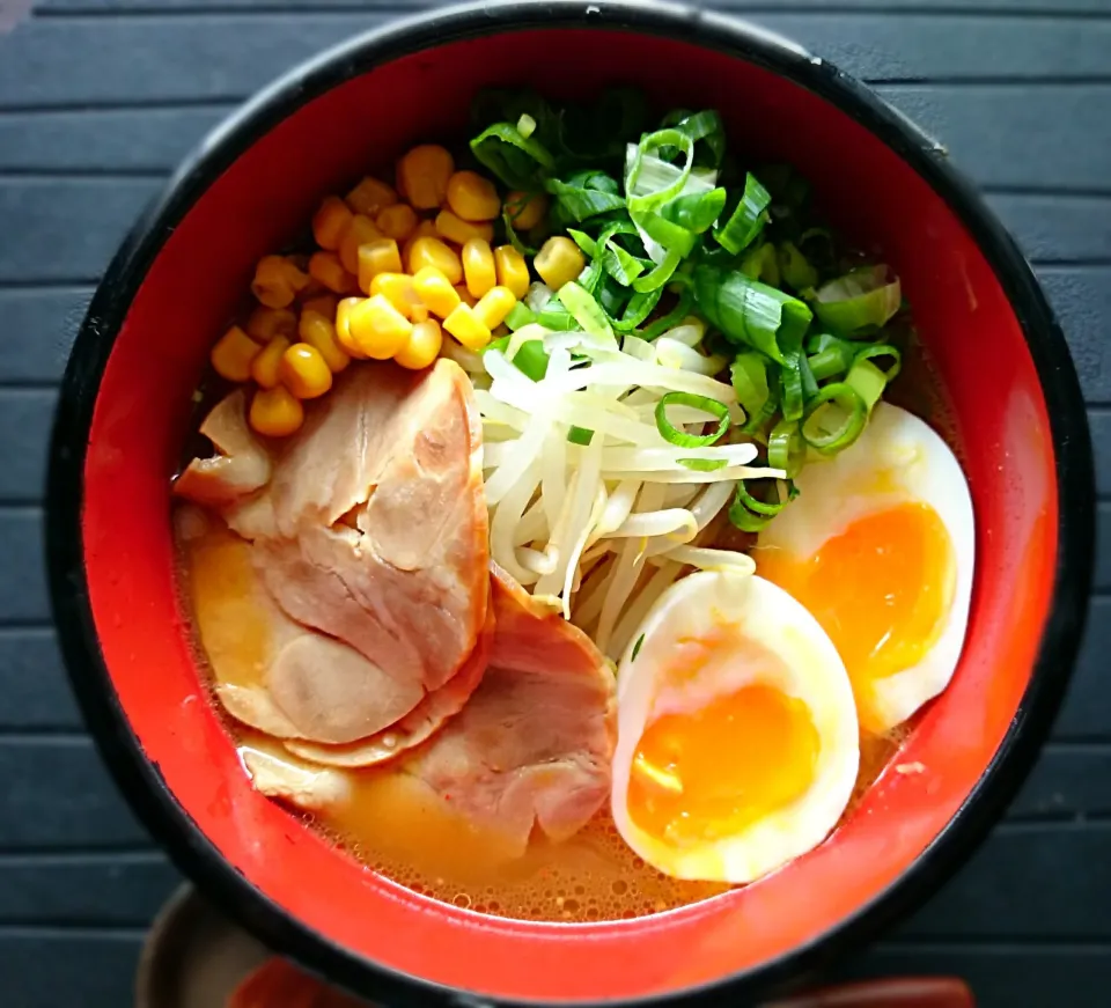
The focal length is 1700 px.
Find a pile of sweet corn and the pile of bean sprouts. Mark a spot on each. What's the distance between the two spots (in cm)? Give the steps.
Pile of sweet corn: at (384, 284), depth ≈ 29.6 cm
Pile of bean sprouts: at (608, 479), depth ≈ 30.2 cm
Offset in the image plane ≈ 5.2 cm
Depth offset = 30.2 − 29.6 = 0.6 cm
Total distance = √(offset in the image plane² + depth offset²) = √(5.2² + 0.6²) = 5.2 cm
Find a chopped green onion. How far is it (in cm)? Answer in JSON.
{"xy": [751, 311], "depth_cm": 29.4}
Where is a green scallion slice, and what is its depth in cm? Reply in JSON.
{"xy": [745, 218], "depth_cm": 29.3}
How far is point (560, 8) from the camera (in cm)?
27.5
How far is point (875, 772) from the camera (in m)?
0.31
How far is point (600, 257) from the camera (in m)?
0.30
